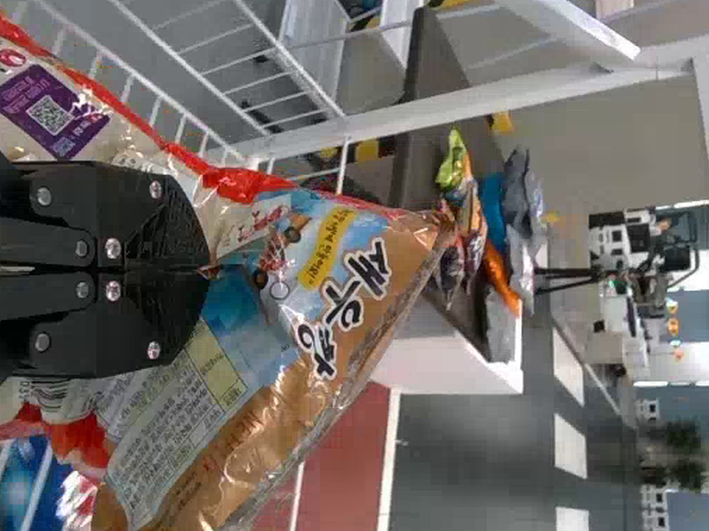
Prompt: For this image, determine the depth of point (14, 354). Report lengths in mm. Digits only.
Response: 120

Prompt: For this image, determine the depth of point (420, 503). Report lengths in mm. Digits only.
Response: 2682

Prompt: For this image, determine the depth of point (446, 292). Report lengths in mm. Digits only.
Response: 1275

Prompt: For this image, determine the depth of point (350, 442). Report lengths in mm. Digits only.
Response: 2273

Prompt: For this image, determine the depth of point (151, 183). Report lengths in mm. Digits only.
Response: 150

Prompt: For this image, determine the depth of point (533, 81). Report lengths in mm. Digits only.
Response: 358

